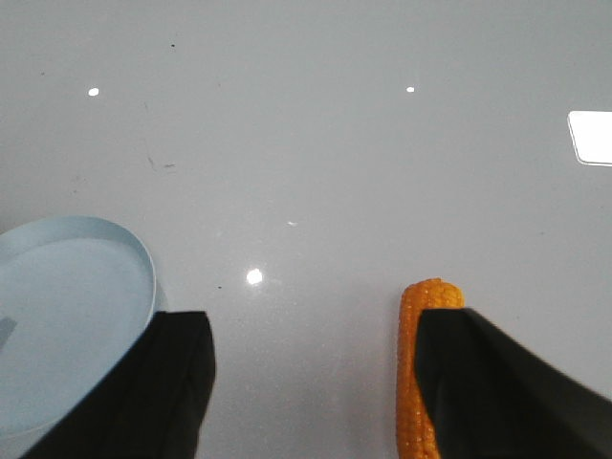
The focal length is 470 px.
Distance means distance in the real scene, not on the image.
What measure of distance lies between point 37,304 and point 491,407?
39.0cm

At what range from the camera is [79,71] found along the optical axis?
58.4cm

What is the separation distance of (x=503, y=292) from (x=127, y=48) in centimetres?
52.8

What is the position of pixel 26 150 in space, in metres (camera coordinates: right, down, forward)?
(-0.292, -0.072, 0.501)

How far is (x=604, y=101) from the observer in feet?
1.60

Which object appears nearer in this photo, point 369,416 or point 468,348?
point 468,348

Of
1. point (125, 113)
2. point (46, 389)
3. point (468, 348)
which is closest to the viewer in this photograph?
point (468, 348)

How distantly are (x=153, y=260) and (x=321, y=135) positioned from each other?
0.21 metres

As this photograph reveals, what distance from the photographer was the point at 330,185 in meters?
0.44

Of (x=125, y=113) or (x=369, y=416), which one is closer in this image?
(x=369, y=416)

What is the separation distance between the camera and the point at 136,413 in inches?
3.10

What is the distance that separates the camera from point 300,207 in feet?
1.41

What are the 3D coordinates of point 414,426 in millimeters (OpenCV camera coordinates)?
(65, 120, 274)

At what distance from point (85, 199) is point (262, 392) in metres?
0.26

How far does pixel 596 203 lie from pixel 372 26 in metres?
0.34

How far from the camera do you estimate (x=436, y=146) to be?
46.4 centimetres

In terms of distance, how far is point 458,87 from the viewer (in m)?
0.52

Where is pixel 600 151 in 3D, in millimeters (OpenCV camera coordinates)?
(278, -63, 445)

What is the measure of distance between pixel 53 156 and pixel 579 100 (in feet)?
1.80

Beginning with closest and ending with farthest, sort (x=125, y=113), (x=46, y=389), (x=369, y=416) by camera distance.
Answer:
(x=369, y=416)
(x=46, y=389)
(x=125, y=113)

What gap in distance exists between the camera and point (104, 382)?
8.6cm

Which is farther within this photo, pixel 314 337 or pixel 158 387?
pixel 314 337

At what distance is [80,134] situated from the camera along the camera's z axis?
0.51 m
